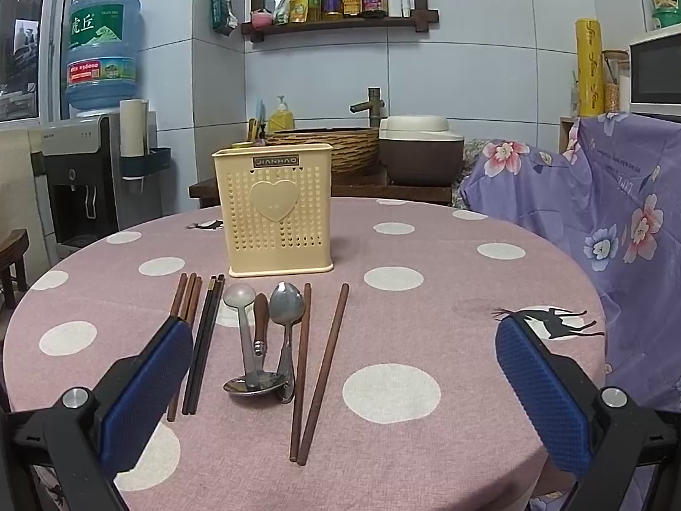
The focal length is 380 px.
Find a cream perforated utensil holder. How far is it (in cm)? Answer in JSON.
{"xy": [280, 210], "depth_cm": 44.0}
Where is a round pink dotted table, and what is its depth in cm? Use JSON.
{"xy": [404, 440], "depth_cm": 20.1}
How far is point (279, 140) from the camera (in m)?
1.080
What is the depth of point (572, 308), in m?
0.333
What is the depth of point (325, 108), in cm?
143.6
